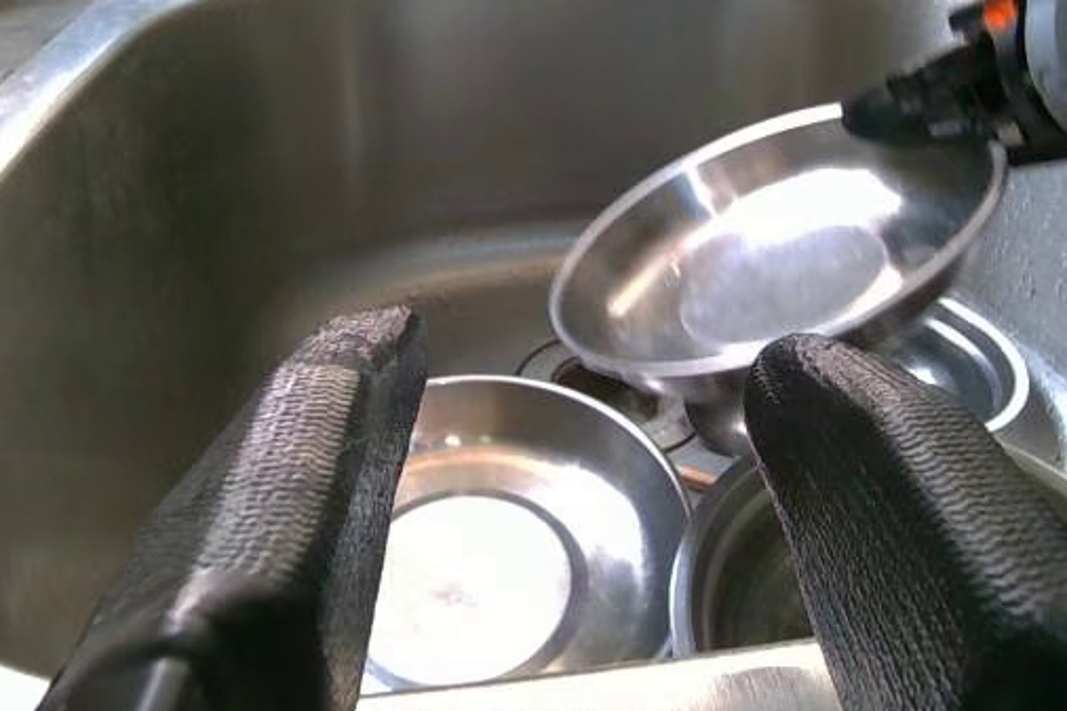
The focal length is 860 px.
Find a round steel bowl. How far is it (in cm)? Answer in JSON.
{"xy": [789, 226], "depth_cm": 37.6}
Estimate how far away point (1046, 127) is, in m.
0.270
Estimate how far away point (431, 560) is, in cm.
36.7
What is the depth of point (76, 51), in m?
0.324
